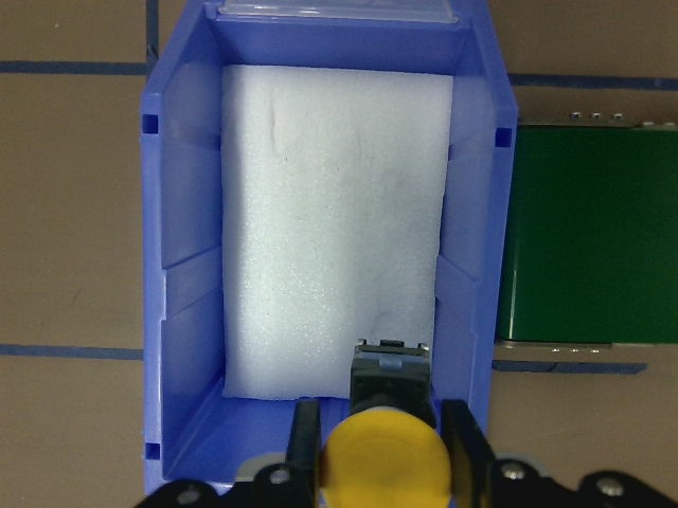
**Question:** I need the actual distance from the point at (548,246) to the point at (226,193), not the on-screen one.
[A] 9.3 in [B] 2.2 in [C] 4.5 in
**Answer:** A

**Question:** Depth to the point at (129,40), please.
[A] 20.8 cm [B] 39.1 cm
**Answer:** B

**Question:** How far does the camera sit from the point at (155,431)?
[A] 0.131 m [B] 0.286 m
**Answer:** B

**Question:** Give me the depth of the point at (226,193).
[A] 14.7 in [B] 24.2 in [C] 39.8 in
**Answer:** A

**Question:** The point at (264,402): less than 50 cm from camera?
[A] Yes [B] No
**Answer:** A

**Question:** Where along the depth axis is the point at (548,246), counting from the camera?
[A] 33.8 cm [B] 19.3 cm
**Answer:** A

